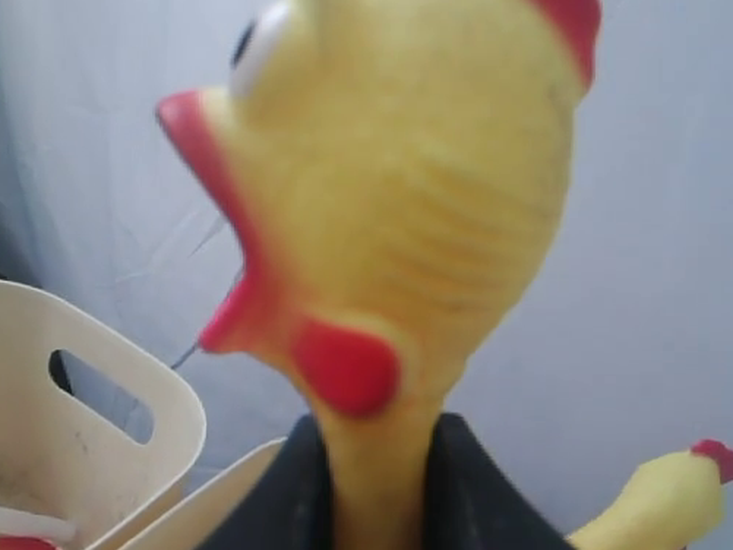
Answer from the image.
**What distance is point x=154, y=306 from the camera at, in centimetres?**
Close to 61.1 centimetres.

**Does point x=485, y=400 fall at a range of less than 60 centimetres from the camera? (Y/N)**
Y

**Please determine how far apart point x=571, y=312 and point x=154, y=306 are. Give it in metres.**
approx 0.354 metres

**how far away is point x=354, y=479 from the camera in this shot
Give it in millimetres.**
It's 97 millimetres away.

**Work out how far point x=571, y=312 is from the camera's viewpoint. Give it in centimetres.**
41.9 centimetres, roughly.

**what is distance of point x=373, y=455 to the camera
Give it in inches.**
I'd say 3.7 inches.

